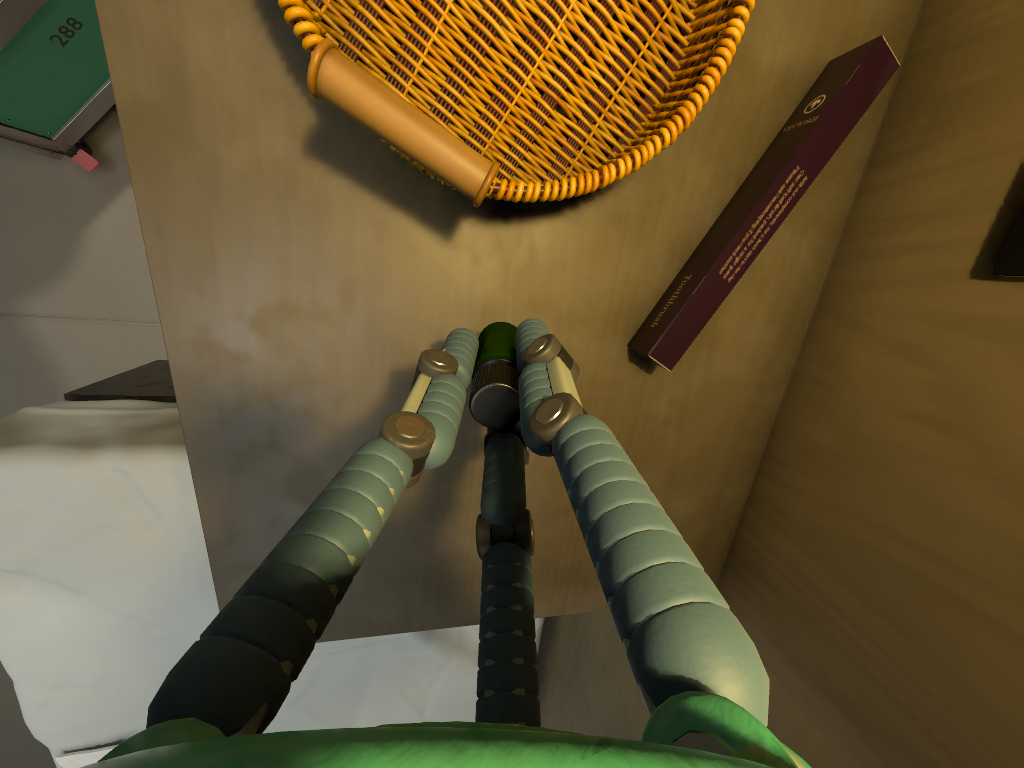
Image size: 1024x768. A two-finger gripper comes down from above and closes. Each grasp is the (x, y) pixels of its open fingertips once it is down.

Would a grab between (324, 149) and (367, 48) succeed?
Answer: Yes

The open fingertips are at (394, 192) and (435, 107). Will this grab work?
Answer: Yes

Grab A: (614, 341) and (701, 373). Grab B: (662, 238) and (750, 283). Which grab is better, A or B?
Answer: B

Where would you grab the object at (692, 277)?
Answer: [[727, 159], [797, 211]]

